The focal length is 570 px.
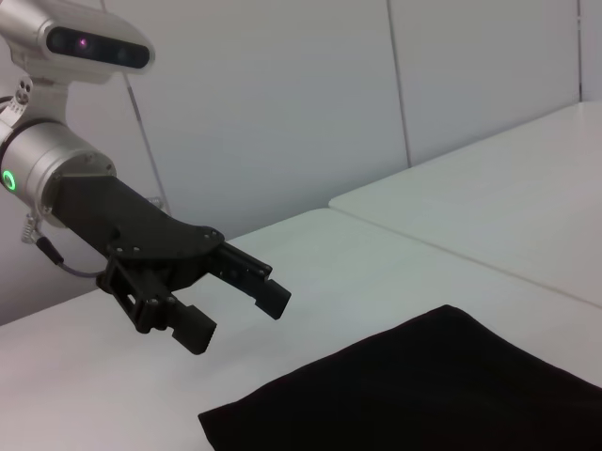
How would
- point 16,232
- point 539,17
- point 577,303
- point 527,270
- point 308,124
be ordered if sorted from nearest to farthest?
point 577,303
point 527,270
point 16,232
point 308,124
point 539,17

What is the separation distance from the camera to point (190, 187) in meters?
0.78

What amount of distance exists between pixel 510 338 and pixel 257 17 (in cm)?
53.3

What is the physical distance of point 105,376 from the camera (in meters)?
0.52

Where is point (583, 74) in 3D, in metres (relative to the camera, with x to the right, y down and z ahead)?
(0.498, -0.275, 1.035)

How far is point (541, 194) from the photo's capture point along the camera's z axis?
0.70 m

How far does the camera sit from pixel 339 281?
59.7 centimetres

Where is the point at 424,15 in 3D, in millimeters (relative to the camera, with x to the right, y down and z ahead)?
(179, -322, 871)

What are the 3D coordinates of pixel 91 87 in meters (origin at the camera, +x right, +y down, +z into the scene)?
(-0.256, -0.167, 0.686)

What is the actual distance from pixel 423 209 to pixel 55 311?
18.36 inches

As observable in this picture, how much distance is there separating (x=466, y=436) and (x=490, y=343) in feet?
0.33

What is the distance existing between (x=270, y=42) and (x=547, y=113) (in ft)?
1.79

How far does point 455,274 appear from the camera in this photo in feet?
1.83

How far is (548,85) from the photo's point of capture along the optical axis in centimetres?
101.4

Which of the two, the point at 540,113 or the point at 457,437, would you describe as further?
the point at 540,113

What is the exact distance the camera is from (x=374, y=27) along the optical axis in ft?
2.76

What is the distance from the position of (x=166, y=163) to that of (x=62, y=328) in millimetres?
247

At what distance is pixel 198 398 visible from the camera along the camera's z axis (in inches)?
17.91

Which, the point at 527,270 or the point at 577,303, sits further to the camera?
the point at 527,270

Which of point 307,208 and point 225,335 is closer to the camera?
point 225,335

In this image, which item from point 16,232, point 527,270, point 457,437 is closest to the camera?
point 457,437

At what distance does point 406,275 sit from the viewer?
0.58 metres

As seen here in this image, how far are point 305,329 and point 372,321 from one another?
0.06 m
